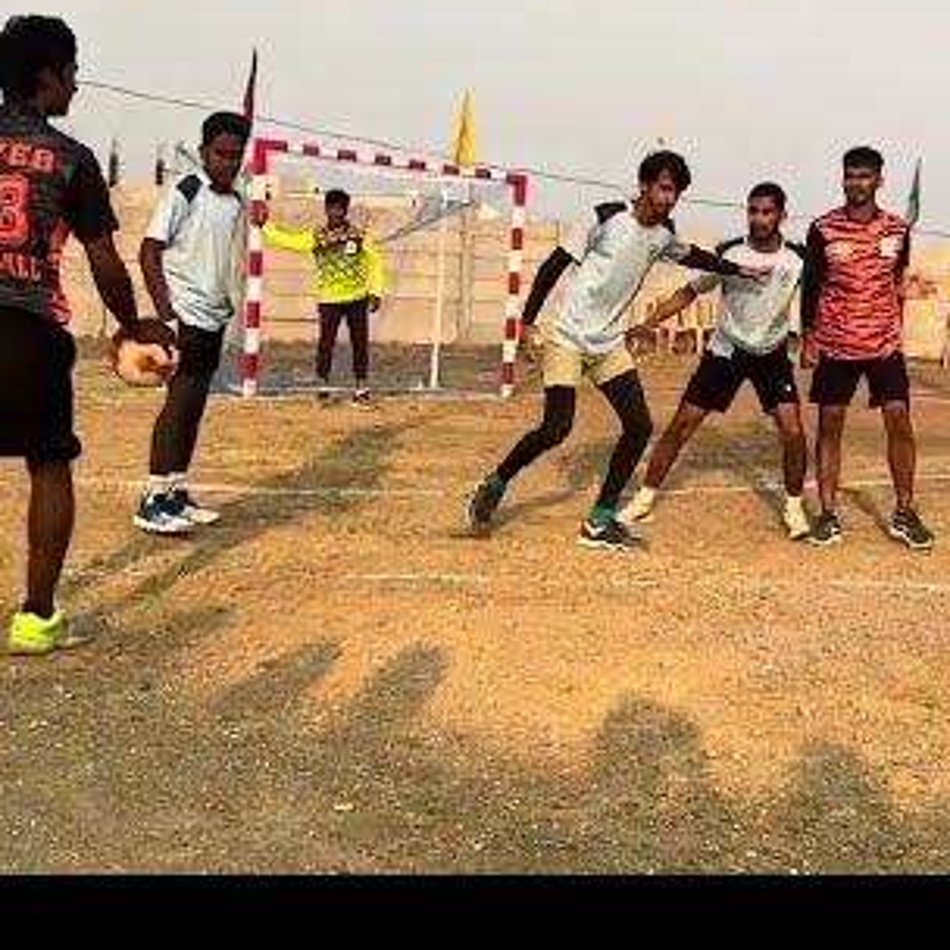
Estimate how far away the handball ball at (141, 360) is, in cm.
484.0
